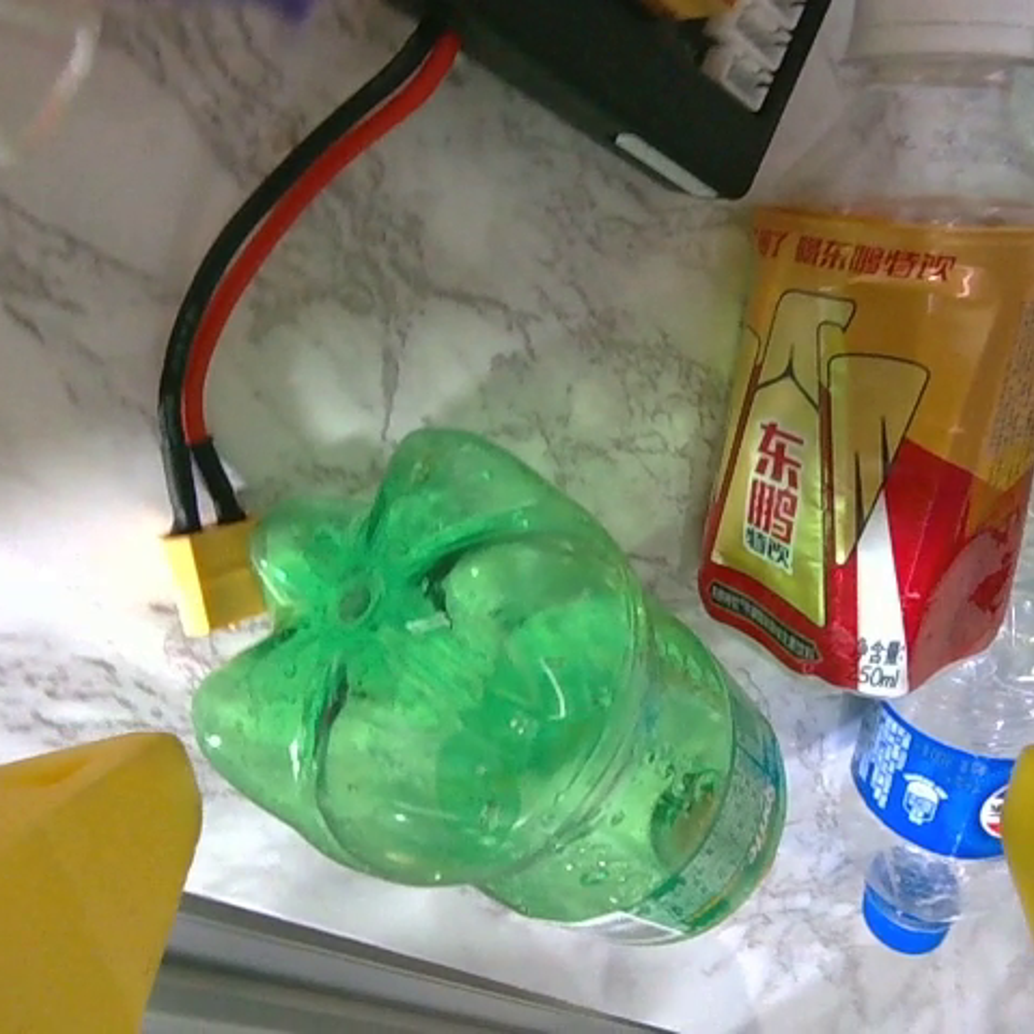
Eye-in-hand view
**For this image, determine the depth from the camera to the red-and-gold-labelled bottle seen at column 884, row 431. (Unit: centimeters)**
14.8

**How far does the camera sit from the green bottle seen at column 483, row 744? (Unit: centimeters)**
10.9

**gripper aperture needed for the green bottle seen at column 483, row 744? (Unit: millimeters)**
55

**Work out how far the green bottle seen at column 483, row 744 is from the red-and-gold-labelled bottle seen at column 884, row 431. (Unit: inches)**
3.5

